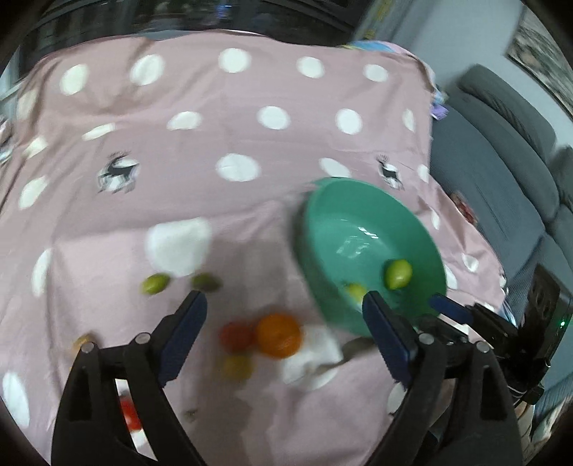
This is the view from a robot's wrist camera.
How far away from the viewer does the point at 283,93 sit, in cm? It's roughly 45.6cm from the lens.
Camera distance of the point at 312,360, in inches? The point at 312,360 sits about 7.4in away.
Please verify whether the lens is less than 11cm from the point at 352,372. No
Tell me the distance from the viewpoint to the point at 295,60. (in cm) Its depth is about 43.8cm.
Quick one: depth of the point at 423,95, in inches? Around 19.0in.
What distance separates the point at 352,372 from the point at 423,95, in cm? It's about 73.7cm.
